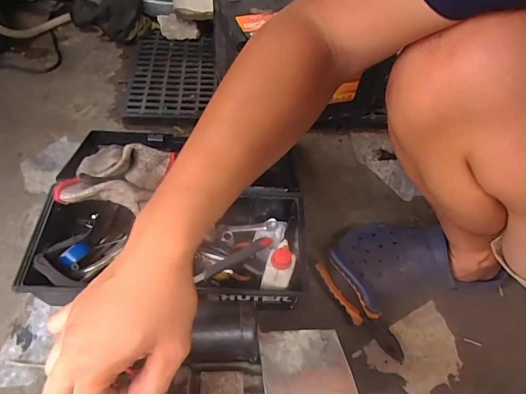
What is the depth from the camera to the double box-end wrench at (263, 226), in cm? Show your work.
Edge pixels: (221, 238), (277, 221)
Real span parallel to the image plane ≈ 9.7 cm
Span in pixels = √((277 - 221)² + (238 - 221)²) = 59 px
Focal length ≈ 370 px
Depth = focal length × real span / span in pixels = 370 × 9.7 / 59 = 60.8 cm
